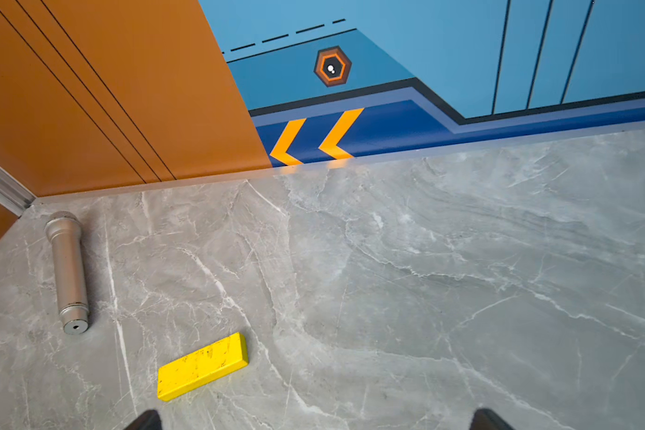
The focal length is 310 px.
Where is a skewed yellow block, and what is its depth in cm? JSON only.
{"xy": [209, 364], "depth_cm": 30.6}
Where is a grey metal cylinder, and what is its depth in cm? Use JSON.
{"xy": [63, 225], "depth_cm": 48.8}
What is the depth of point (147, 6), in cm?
37.1
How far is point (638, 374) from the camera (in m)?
0.223
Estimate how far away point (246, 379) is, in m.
0.301
